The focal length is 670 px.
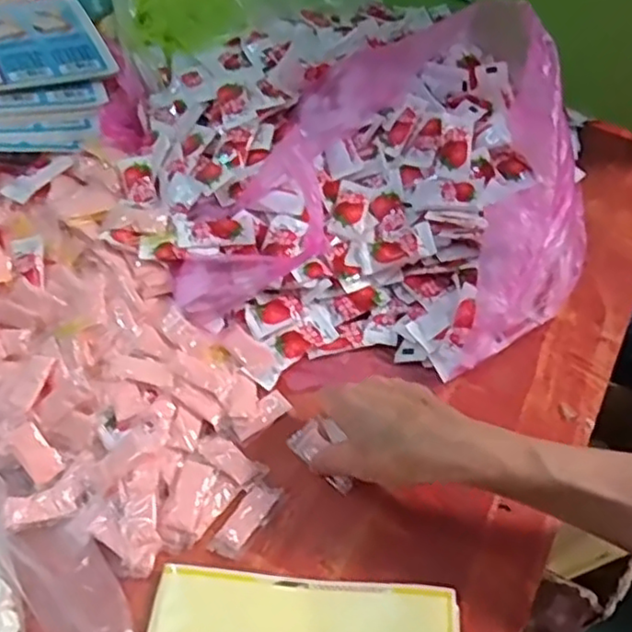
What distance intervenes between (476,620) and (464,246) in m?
0.265

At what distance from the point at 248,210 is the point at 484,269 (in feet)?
0.624

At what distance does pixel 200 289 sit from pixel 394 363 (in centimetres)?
15.4

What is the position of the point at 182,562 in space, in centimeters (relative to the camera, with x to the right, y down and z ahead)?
(-8.1, 14.9, 41.1)

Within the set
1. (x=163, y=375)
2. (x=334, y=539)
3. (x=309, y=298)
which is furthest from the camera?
(x=309, y=298)

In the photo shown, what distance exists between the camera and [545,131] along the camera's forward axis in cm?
47.3

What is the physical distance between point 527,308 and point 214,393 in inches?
9.32

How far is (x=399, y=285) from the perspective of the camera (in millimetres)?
526

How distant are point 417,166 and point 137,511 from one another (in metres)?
0.334

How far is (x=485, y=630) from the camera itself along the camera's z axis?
383 millimetres

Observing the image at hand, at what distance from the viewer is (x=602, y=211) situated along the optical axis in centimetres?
58.9

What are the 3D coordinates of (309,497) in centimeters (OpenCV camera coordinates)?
(-0.4, 11.7, 43.5)

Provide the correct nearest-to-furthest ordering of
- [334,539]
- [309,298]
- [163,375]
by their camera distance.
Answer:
[334,539], [163,375], [309,298]

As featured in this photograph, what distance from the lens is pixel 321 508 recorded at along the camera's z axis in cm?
43.1

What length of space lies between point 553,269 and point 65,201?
382 mm

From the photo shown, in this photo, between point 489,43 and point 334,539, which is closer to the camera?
point 334,539

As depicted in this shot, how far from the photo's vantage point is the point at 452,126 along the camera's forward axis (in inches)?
21.63

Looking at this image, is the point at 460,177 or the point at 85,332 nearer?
the point at 85,332

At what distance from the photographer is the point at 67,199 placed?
54.2 centimetres

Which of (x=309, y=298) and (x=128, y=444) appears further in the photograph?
(x=309, y=298)

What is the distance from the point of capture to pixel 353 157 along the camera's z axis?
1.814 ft

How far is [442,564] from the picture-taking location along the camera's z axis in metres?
0.406

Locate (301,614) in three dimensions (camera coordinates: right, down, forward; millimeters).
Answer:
(-8, 174, 391)
